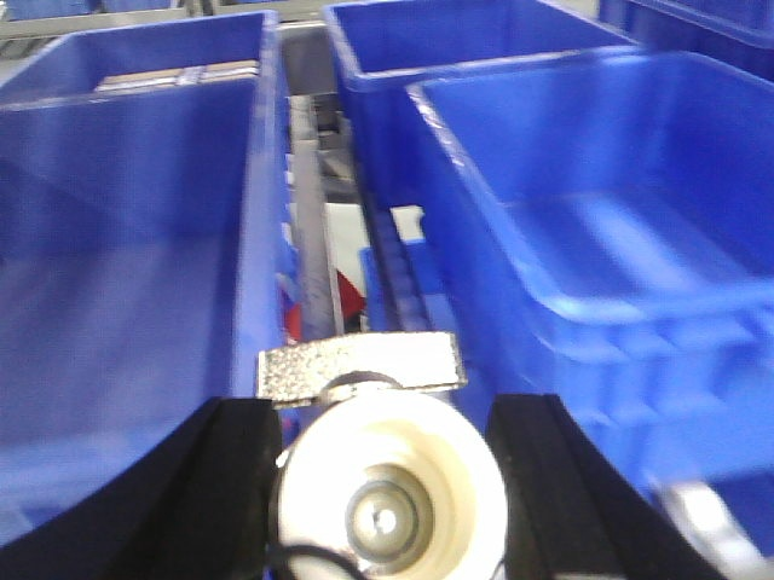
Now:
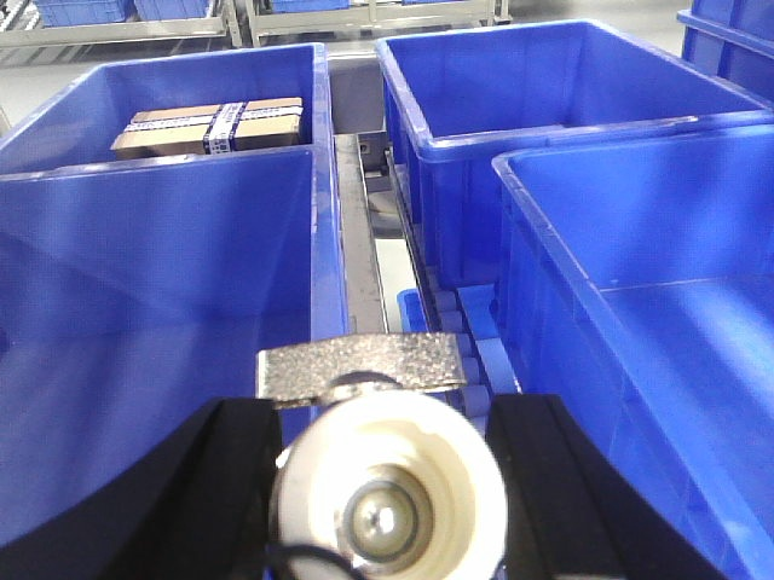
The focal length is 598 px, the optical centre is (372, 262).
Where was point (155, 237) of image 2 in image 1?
[126, 159]
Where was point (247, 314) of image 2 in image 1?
[209, 230]
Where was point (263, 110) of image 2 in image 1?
[221, 71]
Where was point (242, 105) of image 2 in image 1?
[202, 68]
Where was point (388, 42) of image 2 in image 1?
[334, 9]
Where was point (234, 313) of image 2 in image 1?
[197, 229]
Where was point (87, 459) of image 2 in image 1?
[75, 334]
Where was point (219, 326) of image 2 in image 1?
[185, 240]
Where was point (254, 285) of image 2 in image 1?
[214, 203]
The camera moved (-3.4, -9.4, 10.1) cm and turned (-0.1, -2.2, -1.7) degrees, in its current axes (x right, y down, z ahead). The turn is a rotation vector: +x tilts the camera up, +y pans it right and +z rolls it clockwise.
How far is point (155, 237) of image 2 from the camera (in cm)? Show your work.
Same point in image 1: (126, 159)
Lens distortion: small
Corrected for the turn = (126, 159) rotated by (0.1, 2.2, 1.7) degrees = (155, 153)
Disparity in y = 153 - 237 = -84 px
Pixels from centre = 153 - 262 = -109 px
Depth = (focal length * move down - pixels from centre * move ahead) / disparity = (598 * (-9.4) - (-109) * 10.1) / (-84) = (-5621.2 - (-1100.9)) / (-84) = -4520.3 / (-84) = 53.8 cm
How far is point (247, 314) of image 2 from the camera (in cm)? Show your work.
Same point in image 1: (209, 230)
Lens distortion: small
Corrected for the turn = (209, 230) rotated by (0.1, 2.2, 1.7) degrees = (234, 225)
Disparity in y = 225 - 314 = -89 px
Pixels from centre = 225 - 262 = -37 px
Depth = (focal length * move down - pixels from centre * move ahead) / disparity = (598 * (-9.4) - (-37) * 10.1) / (-89) = (-5621.2 - (-373.7)) / (-89) = -5247.5 / (-89) = 59.0 cm
